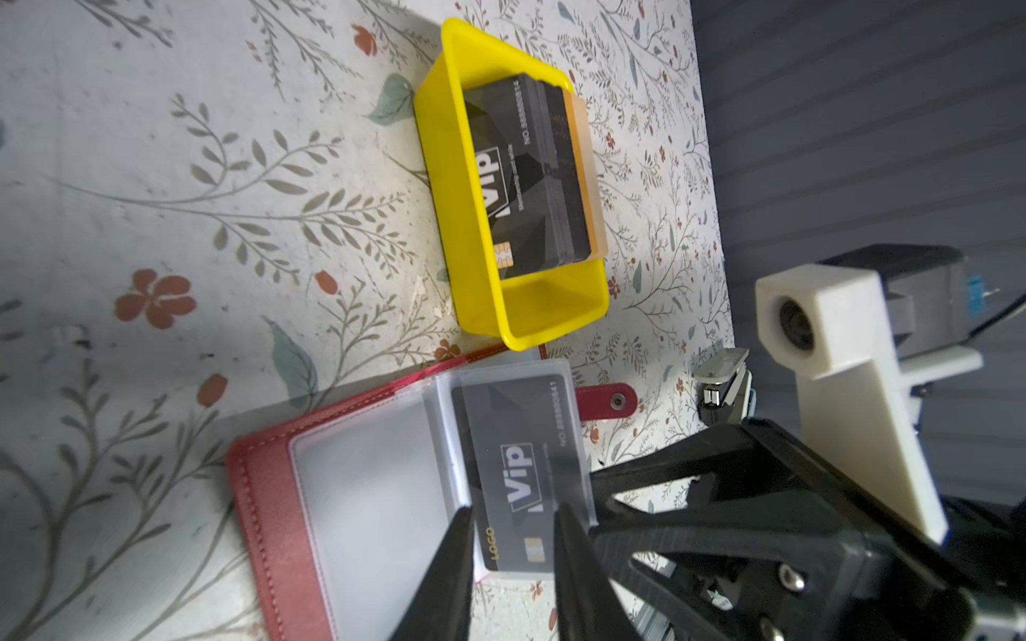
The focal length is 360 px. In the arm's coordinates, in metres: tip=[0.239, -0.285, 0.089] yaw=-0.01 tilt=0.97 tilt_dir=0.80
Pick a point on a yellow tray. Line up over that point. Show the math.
Yellow tray: at (444, 194)
Going straight down, the gripper lands at: (373, 479)
Offset right in the picture ≈ 0.017 m
Offset up in the picture ≈ 0.116 m
Picture right, in the arm's axes = (cos(yaw), sin(yaw)) = (cos(-0.01), sin(-0.01)) = (1.000, -0.010)
Picture up, in the arm's axes = (-sin(yaw), cos(yaw)) = (0.010, 1.000)
Move = offset right * picture right + offset up * picture up = 0.017 * (1.000, -0.010) + 0.116 * (0.010, 1.000) = (0.018, 0.116) m
Goal = tip + move = (0.239, -0.285) + (0.018, 0.116) = (0.257, -0.169) m
Length of the move = sqrt(0.018^2 + 0.116^2) = 0.117 m
Lined up to begin with (within 0.02 m)? 0.117 >= 0.02, so no
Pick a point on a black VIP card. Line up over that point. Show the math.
Black VIP card: at (516, 444)
Going straight down, the gripper lands at: (373, 479)
Offset right in the picture ≈ 0.044 m
Offset up in the picture ≈ 0.011 m
Picture right, in the arm's axes = (cos(yaw), sin(yaw)) = (cos(-0.01), sin(-0.01)) = (1.000, -0.010)
Picture up, in the arm's axes = (-sin(yaw), cos(yaw)) = (0.010, 1.000)
Move = offset right * picture right + offset up * picture up = 0.044 * (1.000, -0.010) + 0.011 * (0.010, 1.000) = (0.044, 0.011) m
Goal = tip + move = (0.239, -0.285) + (0.044, 0.011) = (0.283, -0.274) m
Length of the move = sqrt(0.044^2 + 0.011^2) = 0.045 m
Lined up to begin with (within 0.02 m)? 0.045 >= 0.02, so no
